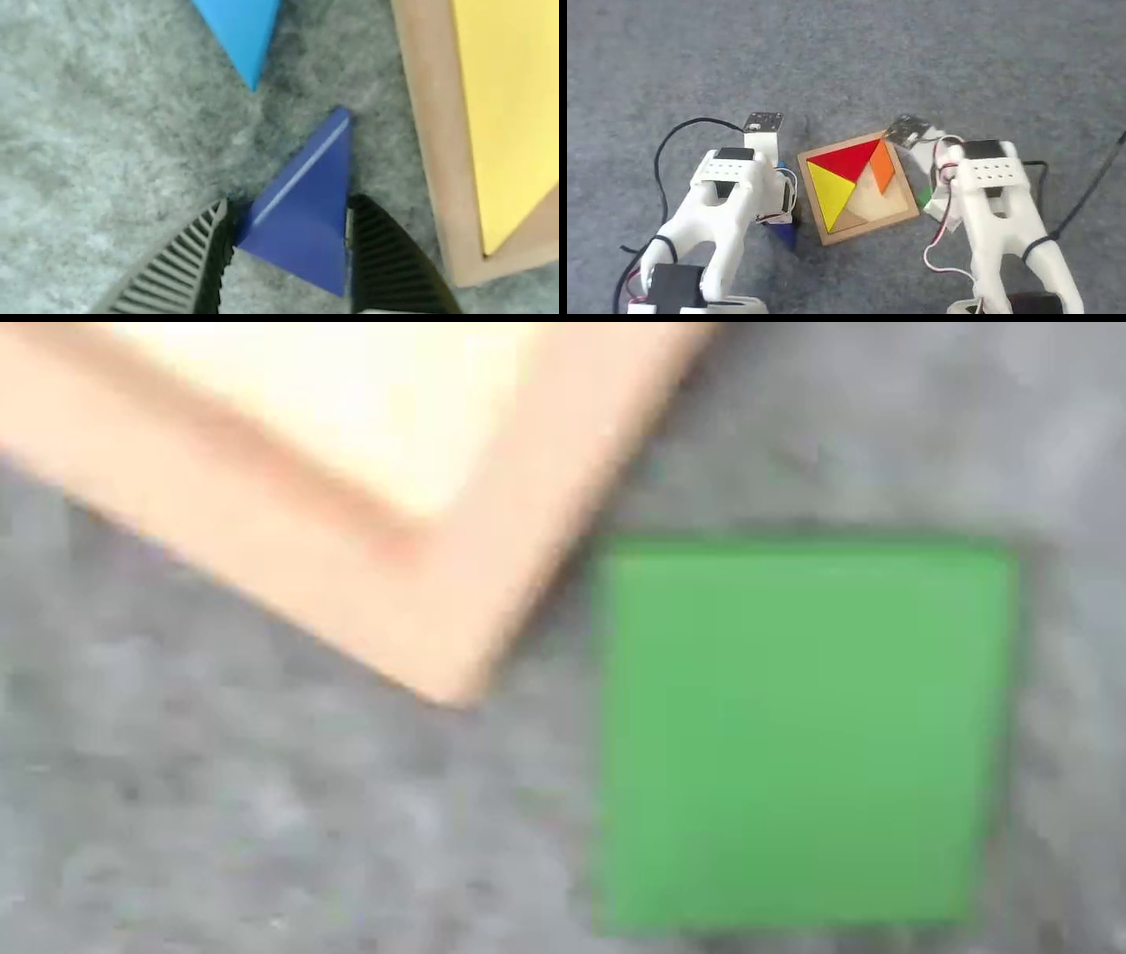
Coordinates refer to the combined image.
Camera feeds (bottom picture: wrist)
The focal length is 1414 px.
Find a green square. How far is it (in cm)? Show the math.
Pixel: (806, 726)
Edge pixels: (602, 733), (1007, 733)
Span in the image = 1007 - 602 = 405 px
Physical span: about 3.7 cm
Depth = focal length * physical span / span in the image = 1414 * 3.7 / 405 = 12.9 cm
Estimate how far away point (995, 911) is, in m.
0.144
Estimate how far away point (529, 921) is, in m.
0.145
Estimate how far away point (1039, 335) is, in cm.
12.0
